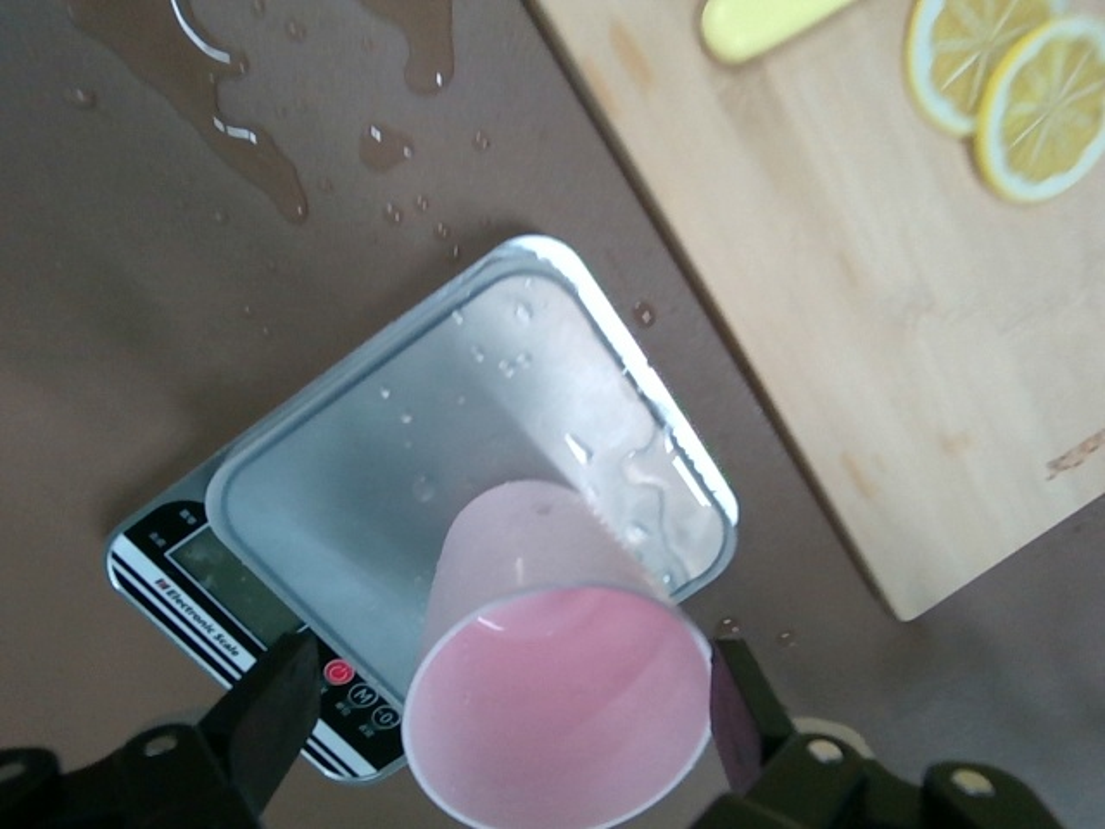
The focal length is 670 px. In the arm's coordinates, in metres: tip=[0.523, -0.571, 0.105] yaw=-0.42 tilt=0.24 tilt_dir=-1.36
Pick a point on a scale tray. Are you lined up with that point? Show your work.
Scale tray: at (397, 486)
Where the gripper would land: (491, 499)
Offset right in the image ≈ -0.033 m
Offset up in the image ≈ 0.024 m
Image right, in the arm's axes = (cos(yaw), sin(yaw)) = (cos(-0.42), sin(-0.42)) = (0.913, -0.408)
Image up, in the arm's axes = (-sin(yaw), cos(yaw)) = (0.408, 0.913)
Move = offset right · image right + offset up · image up = -0.033 · (0.913, -0.408) + 0.024 · (0.408, 0.913) = (-0.020, 0.035) m
New position = tip + move = (0.523, -0.571) + (-0.020, 0.035) = (0.503, -0.536) m
Distance to move = √((-0.020)² + 0.035²) = 0.040 m
Lined up (within 0.02 m)? 0.040 ≥ 0.02, so no
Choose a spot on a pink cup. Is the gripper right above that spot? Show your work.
Pink cup: at (561, 700)
Where the gripper would land: (491, 499)
Offset right in the image ≈ 0.015 m
Offset up in the image ≈ -0.028 m
Image right, in the arm's axes = (cos(yaw), sin(yaw)) = (cos(-0.42), sin(-0.42)) = (0.913, -0.408)
Image up, in the arm's axes = (-sin(yaw), cos(yaw)) = (0.408, 0.913)
Move = offset right · image right + offset up · image up = 0.015 · (0.913, -0.408) + (-0.028) · (0.408, 0.913) = (0.002, -0.032) m
New position = tip + move = (0.523, -0.571) + (0.002, -0.032) = (0.525, -0.603) m
Distance to move = √(0.002² + (-0.032)²) = 0.032 m
Lined up (within 0.02 m)? 0.032 ≥ 0.02, so no
